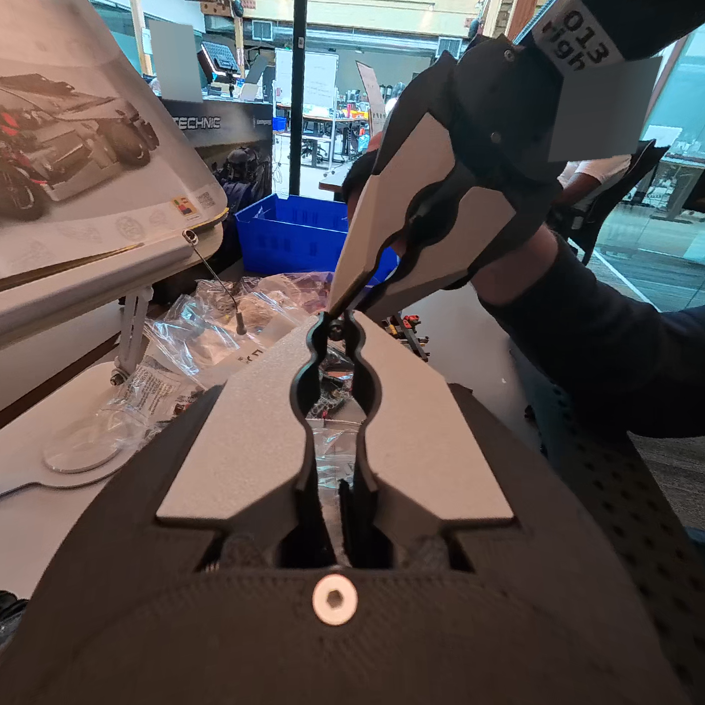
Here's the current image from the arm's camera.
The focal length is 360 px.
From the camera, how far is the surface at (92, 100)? Somewhere near 25.9 centimetres.
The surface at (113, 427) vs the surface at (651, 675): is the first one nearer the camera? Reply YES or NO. NO
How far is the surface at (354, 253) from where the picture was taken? It's about 15.2 centimetres away.
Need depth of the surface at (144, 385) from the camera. The surface at (144, 385) sits about 34.2 centimetres away.
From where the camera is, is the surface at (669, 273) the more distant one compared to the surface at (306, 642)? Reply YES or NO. YES
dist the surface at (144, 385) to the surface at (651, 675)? Roughly 38.1 centimetres.
